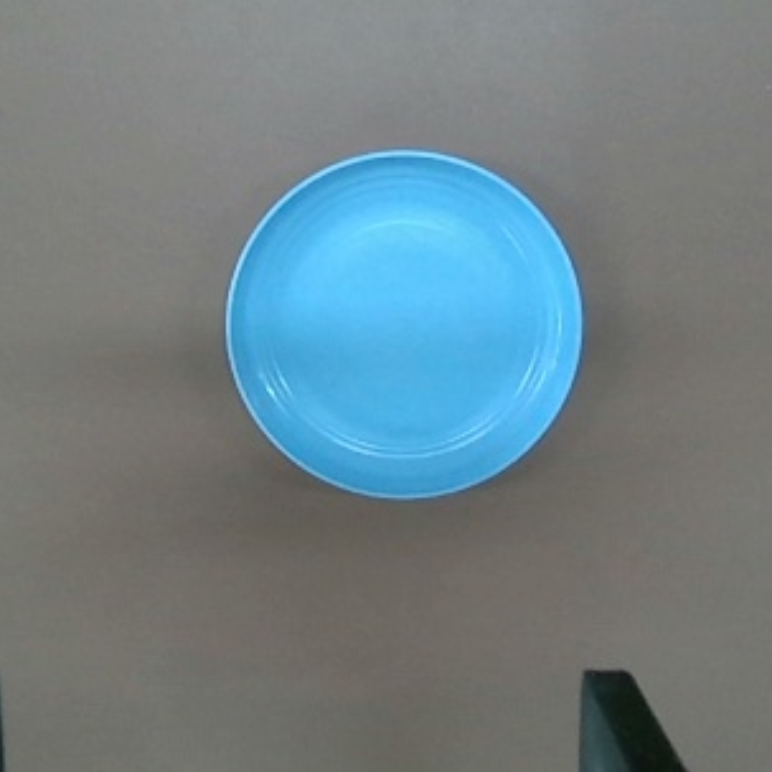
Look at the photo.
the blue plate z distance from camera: 560 mm
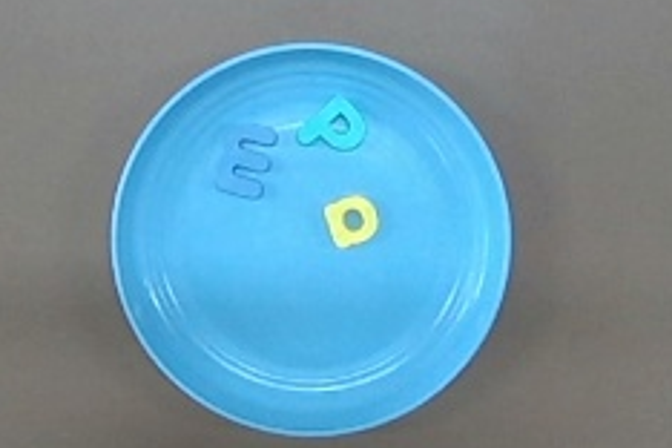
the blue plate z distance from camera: 563 mm
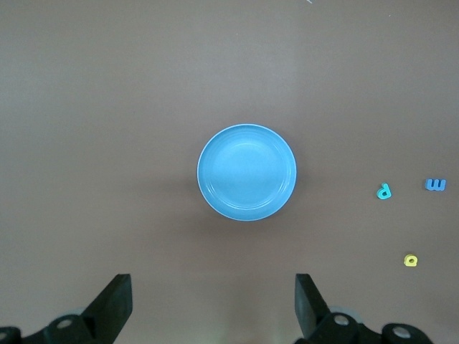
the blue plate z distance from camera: 564 mm
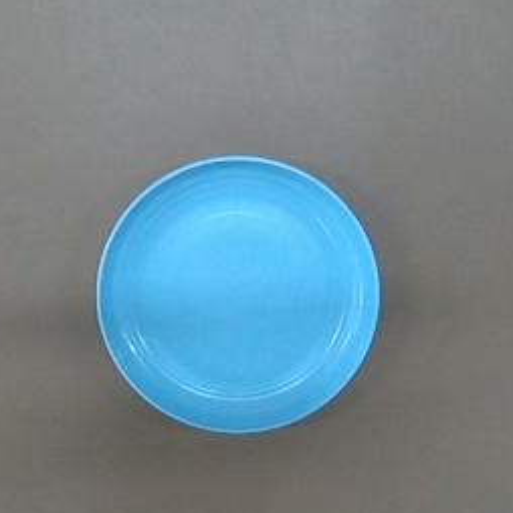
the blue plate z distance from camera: 560 mm
